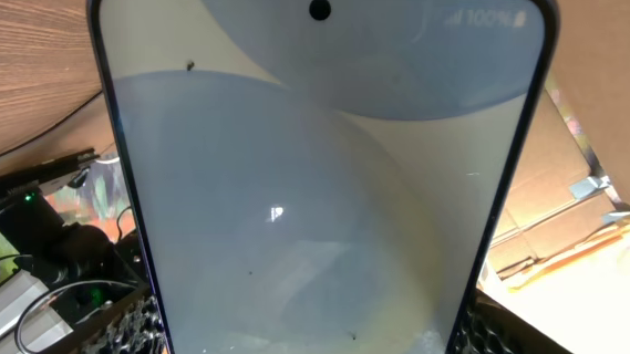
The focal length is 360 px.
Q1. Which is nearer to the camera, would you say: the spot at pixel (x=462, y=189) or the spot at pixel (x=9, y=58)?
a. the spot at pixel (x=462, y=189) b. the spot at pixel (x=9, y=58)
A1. a. the spot at pixel (x=462, y=189)

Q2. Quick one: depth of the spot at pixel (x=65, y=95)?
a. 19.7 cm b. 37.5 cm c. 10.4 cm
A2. b. 37.5 cm

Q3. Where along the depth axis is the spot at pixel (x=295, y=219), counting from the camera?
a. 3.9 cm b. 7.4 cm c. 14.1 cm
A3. b. 7.4 cm

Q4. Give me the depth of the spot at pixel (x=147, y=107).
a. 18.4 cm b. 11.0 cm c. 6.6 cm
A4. c. 6.6 cm

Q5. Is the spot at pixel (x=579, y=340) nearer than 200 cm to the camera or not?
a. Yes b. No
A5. a. Yes

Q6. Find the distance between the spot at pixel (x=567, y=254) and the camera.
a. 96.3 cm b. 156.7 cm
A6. a. 96.3 cm

